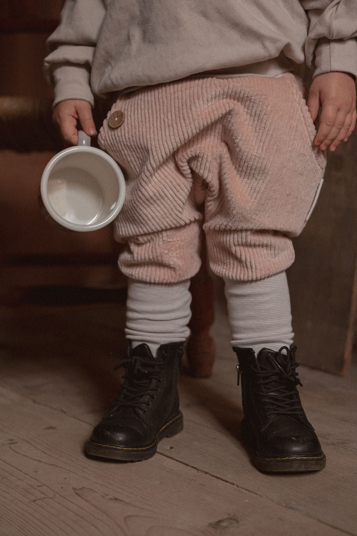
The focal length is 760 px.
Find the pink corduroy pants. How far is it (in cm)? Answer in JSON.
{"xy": [214, 176], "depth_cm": 75.8}
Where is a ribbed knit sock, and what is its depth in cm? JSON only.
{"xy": [259, 312], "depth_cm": 77.8}
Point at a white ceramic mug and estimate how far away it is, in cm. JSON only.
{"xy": [82, 187], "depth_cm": 79.6}
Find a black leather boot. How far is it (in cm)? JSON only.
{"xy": [276, 412], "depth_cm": 75.1}
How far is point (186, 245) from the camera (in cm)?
80.1
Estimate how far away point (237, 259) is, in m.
0.768
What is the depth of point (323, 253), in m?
1.012
